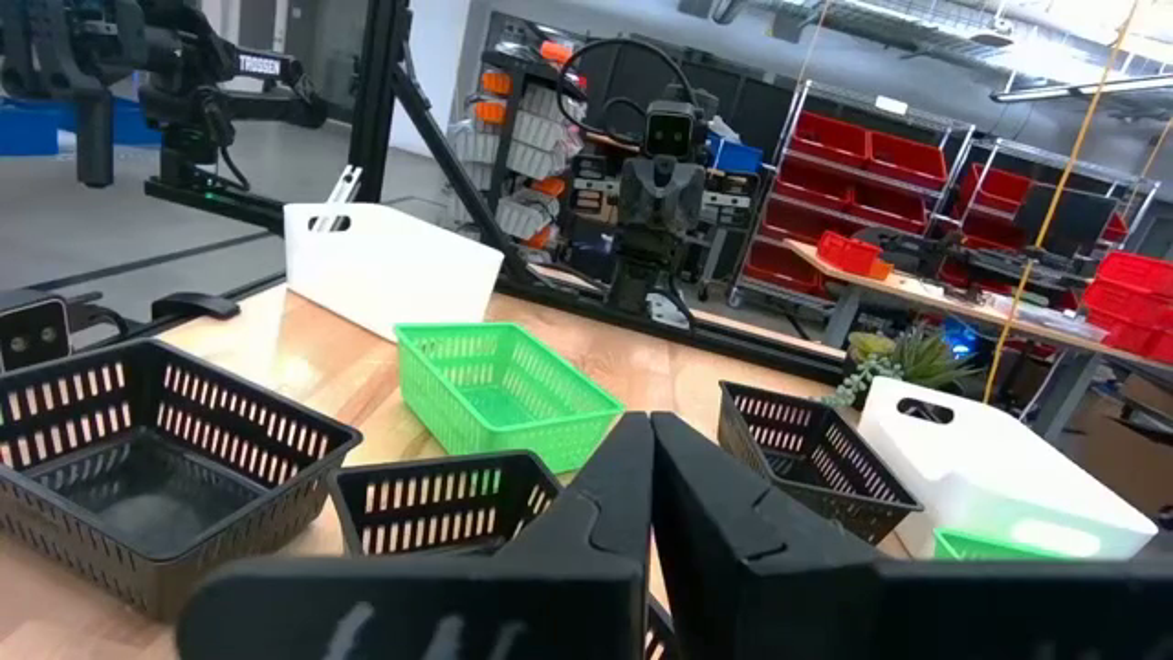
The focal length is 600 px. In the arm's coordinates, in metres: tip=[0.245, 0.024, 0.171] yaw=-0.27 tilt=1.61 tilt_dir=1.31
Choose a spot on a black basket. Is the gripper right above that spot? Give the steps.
Black basket: at (165, 468)
Going straight down, the gripper lands: below the image
Gap right in the image ≈ -0.199 m
Gap up in the image ≈ 0.176 m
Image right, in the arm's axes = (cos(yaw), sin(yaw)) = (cos(-0.27), sin(-0.27)) = (0.964, -0.267)
Image up, in the arm's axes = (-sin(yaw), cos(yaw)) = (0.267, 0.964)
Move = gap right × image right + gap up × image up = -0.199 × (0.964, -0.267) + 0.176 × (0.267, 0.964) = (-0.145, 0.223) m
Goal = tip + move = (0.245, 0.024) + (-0.145, 0.223) = (0.100, 0.247) m
Length of the move = √((-0.145)² + 0.223²) = 0.266 m
Lined up (within 0.02 m)? 0.266 ≥ 0.02, so no
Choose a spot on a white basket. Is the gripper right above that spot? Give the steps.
White basket: at (999, 488)
Going straight down, the gripper lands: below the image
Gap right in the image ≈ 0.281 m
Gap up in the image ≈ 0.228 m
Image right, in the arm's axes = (cos(yaw), sin(yaw)) = (cos(-0.27), sin(-0.27)) = (0.964, -0.267)
Image up, in the arm's axes = (-sin(yaw), cos(yaw)) = (0.267, 0.964)
Move = gap right × image right + gap up × image up = 0.281 × (0.964, -0.267) + 0.228 × (0.267, 0.964) = (0.332, 0.145) m
Goal = tip + move = (0.245, 0.024) + (0.332, 0.145) = (0.577, 0.169) m
Length of the move = √(0.332² + 0.145²) = 0.362 m
Lined up (within 0.02 m)? 0.362 ≥ 0.02, so no
